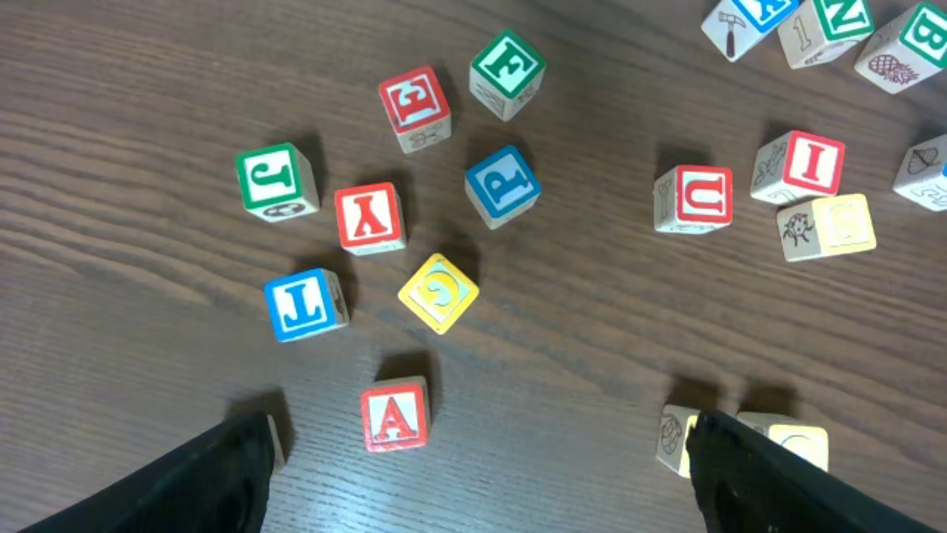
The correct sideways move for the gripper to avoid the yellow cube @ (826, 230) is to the left.
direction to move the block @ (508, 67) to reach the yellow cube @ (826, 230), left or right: right
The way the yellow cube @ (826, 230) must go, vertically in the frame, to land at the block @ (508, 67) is up.
